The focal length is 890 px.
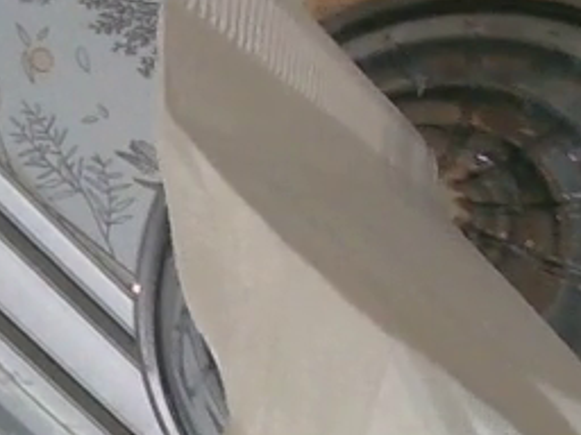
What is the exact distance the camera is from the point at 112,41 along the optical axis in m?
0.30

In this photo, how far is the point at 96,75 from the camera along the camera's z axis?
301 mm

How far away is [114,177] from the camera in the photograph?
1.014 ft

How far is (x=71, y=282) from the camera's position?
32.0 centimetres

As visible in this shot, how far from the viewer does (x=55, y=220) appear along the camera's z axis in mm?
315

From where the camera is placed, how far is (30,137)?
1.012 feet

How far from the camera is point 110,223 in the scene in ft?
1.03

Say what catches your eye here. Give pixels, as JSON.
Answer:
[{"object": "filter", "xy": [405, 422]}]

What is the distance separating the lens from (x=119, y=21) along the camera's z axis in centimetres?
29.6
